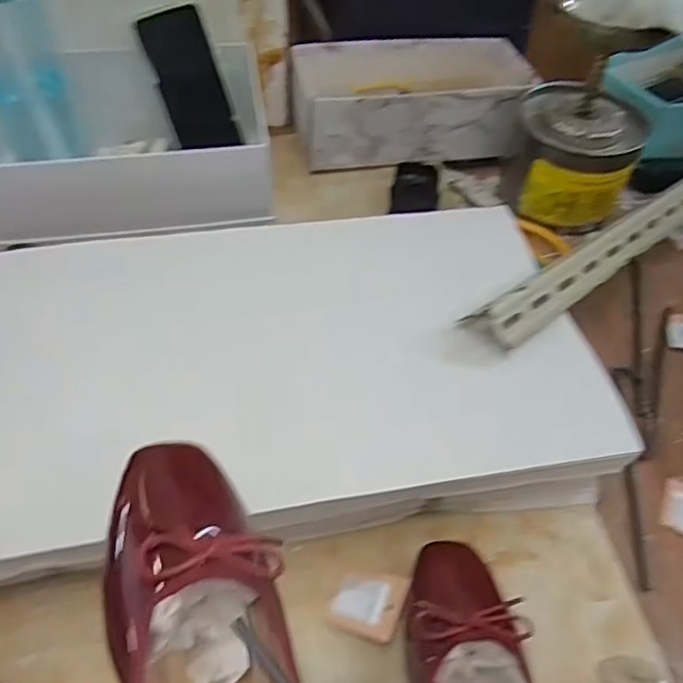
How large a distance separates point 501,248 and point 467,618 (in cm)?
30.9

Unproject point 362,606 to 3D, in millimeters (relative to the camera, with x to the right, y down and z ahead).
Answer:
(14, 181, 419)

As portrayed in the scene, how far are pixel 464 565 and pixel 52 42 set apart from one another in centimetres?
58.8

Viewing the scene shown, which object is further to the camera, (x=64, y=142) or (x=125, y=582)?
(x=64, y=142)

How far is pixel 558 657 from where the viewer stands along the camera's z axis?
0.413 meters

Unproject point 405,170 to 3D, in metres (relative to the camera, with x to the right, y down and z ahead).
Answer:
(0.074, -0.197, 0.706)

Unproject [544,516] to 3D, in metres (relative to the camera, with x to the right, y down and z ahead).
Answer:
(0.157, 0.135, 0.472)

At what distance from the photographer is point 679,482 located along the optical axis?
20.52 inches

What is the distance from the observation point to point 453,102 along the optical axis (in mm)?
676

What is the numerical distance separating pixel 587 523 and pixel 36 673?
0.401 metres

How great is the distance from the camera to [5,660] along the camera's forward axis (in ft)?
1.295

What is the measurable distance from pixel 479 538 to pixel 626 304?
0.329 meters

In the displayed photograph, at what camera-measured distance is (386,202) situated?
0.666 metres

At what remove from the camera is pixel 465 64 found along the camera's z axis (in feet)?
2.469

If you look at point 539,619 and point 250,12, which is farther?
point 250,12

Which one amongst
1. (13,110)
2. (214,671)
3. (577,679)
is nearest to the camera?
(214,671)

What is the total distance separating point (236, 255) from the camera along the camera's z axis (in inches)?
21.07

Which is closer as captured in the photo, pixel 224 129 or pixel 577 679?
pixel 577 679

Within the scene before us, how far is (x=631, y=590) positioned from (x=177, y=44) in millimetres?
650

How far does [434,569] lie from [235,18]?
56.7 centimetres

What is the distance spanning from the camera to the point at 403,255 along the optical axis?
0.544 m

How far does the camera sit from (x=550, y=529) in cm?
46.6

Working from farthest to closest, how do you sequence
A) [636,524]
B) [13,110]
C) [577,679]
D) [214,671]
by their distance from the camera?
[13,110] → [636,524] → [577,679] → [214,671]
